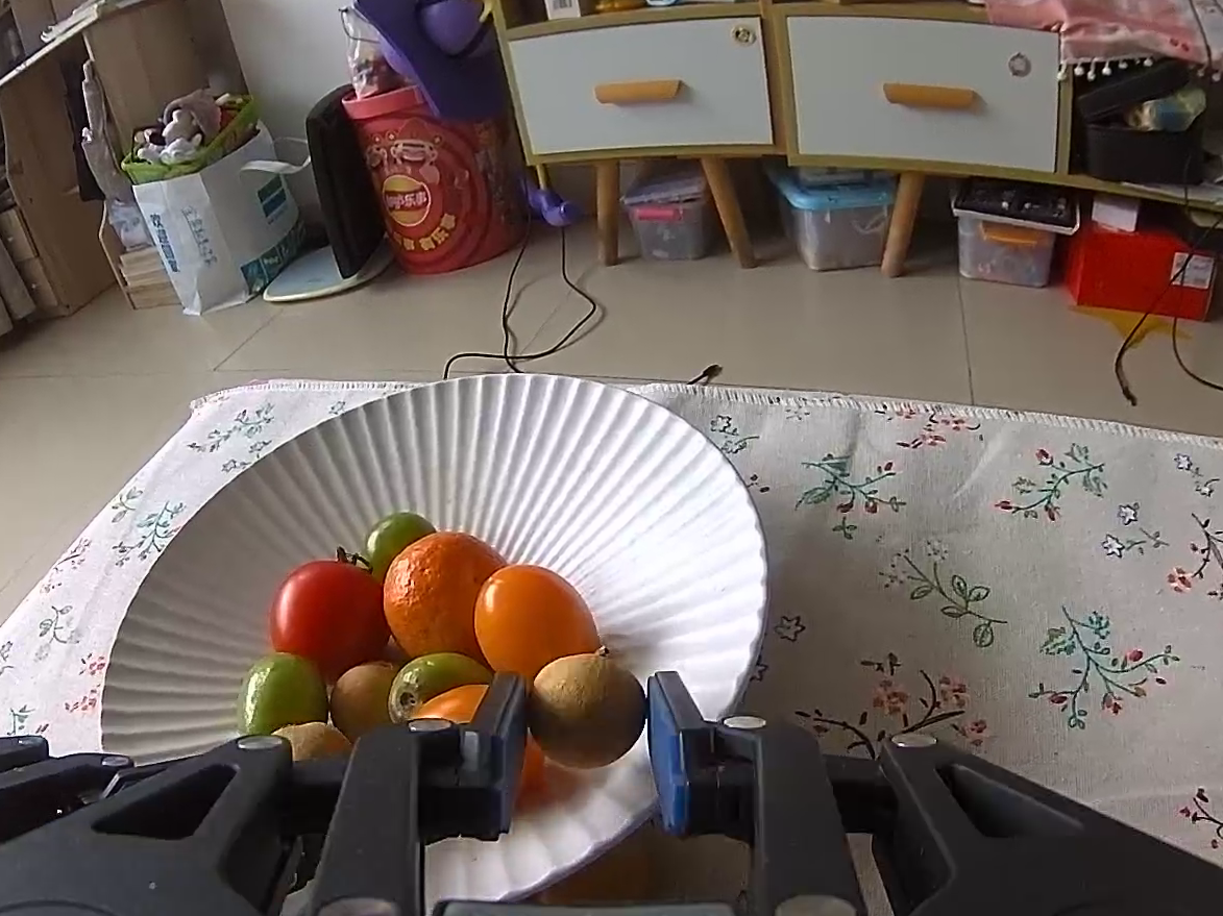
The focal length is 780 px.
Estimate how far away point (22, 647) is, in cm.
29.3
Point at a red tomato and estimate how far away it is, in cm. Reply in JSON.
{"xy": [327, 609], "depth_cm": 22.2}
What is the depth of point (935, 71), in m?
0.783
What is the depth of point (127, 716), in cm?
20.2
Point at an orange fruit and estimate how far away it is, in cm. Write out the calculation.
Pixel: (530, 613)
Edge pixels: (479, 641), (578, 595)
Size in the image = √((578 - 479)² + (641 - 595)²) = 109 px
Physical size ≈ 2.9 cm
Depth = focal length × physical size / size in the image = 780 × 2.9 / 109 = 20.8 cm
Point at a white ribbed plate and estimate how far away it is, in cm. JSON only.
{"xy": [588, 481], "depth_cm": 25.9}
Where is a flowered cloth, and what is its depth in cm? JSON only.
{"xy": [1184, 632], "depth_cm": 19.6}
